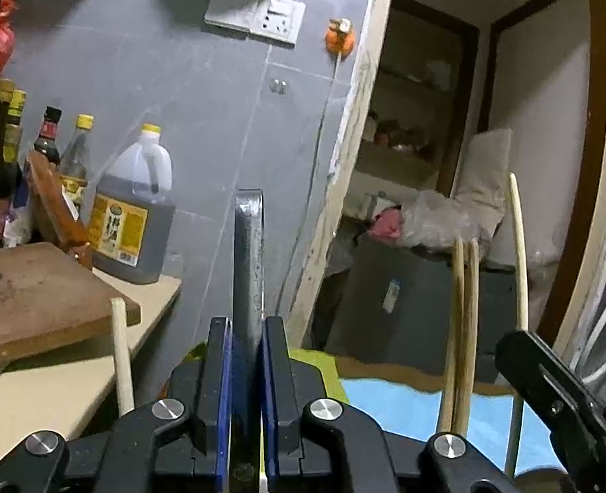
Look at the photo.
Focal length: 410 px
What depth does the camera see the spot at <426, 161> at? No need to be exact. It's 206 centimetres away.
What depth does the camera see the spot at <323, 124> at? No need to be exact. It's 70 centimetres away.
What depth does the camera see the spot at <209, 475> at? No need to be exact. It's 7 centimetres away.
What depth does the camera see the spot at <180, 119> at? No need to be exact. It's 67 centimetres away.
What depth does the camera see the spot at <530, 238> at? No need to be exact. It's 133 centimetres away.
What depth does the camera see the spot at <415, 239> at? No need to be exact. It's 129 centimetres away.
